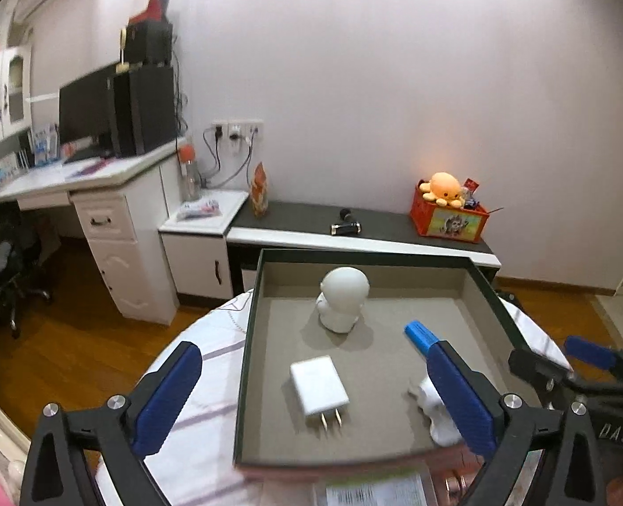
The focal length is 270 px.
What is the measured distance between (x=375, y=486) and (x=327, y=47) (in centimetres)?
128.1

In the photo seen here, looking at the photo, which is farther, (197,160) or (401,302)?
(197,160)

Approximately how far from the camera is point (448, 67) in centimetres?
89.3

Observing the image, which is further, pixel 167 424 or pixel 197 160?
pixel 197 160

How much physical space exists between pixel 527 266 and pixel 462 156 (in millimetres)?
971

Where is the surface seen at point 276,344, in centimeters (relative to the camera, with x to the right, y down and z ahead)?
(-3.6, 9.4, 26.9)

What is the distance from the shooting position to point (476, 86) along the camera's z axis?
3.009 ft

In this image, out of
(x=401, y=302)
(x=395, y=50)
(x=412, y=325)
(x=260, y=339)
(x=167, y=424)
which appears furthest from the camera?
(x=395, y=50)

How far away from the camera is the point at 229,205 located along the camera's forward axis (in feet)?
3.771

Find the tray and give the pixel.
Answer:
(247, 327)

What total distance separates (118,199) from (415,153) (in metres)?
1.227

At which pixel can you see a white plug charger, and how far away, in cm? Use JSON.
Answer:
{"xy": [318, 387], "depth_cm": 20.8}

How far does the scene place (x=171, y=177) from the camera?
1043 millimetres

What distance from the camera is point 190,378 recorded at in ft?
0.299

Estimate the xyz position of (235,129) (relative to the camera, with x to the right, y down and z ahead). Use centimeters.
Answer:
(-34.5, -56.3, 112.2)

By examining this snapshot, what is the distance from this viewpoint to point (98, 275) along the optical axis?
1323mm

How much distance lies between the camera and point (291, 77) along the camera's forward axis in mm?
991

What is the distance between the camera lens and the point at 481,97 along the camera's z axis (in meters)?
0.943

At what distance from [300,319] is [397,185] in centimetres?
109.6
